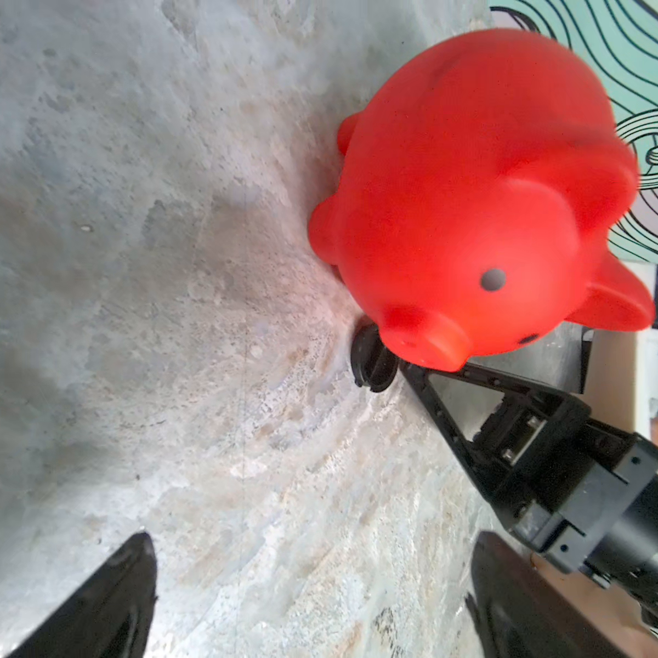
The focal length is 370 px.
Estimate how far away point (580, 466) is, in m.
0.168
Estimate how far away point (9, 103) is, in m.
0.098
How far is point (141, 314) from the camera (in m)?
0.122
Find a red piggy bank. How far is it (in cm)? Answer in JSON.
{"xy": [468, 215], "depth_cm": 10.8}
